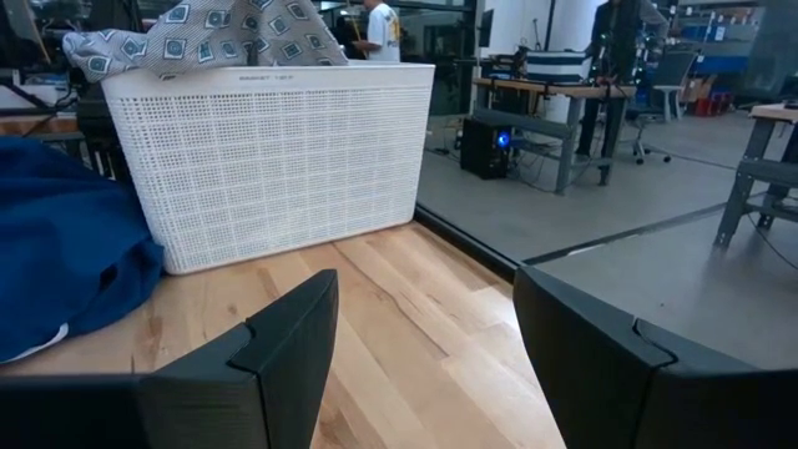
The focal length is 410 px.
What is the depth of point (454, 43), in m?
4.634
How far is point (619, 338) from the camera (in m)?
0.067
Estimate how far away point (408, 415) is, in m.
0.290
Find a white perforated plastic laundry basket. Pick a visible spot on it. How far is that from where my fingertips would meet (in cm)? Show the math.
Where the fingertips would meet: at (436, 293), depth ≈ 10.9 cm
White perforated plastic laundry basket: at (269, 157), depth ≈ 44.4 cm
Forward = object depth - fingertip depth = 44.4 - 10.9 = 33.5 cm
Right of the fingertips ≈ -15.0 cm
Down from the fingertips ≈ -9.2 cm
Straight-line distance = √(forward² + right² + down²) = √(33.5² + (-15.0)² + (-9.2)²) = 37.8 cm
